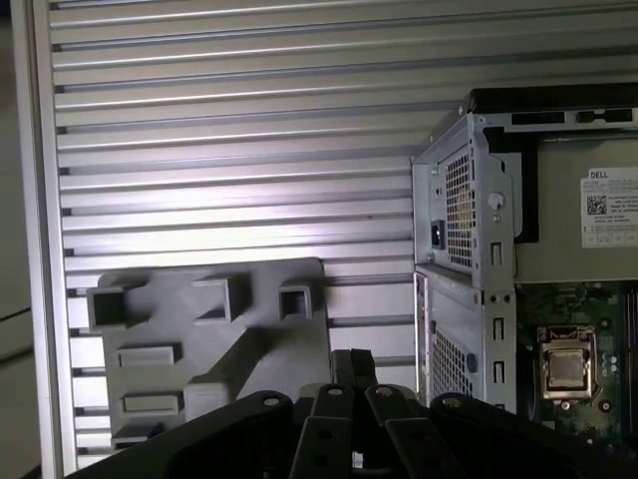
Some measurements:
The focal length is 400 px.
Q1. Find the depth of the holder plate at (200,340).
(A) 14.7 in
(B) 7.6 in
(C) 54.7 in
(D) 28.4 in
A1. (A) 14.7 in

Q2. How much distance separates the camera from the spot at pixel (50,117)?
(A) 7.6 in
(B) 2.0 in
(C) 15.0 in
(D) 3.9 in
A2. (C) 15.0 in

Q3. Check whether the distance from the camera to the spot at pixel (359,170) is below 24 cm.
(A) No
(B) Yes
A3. (A) No

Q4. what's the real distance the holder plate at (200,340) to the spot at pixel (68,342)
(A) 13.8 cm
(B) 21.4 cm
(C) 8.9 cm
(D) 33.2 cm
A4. (A) 13.8 cm

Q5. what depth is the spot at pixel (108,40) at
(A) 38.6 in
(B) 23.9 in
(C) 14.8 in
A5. (C) 14.8 in

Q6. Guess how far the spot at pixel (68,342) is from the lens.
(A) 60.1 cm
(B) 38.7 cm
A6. (B) 38.7 cm

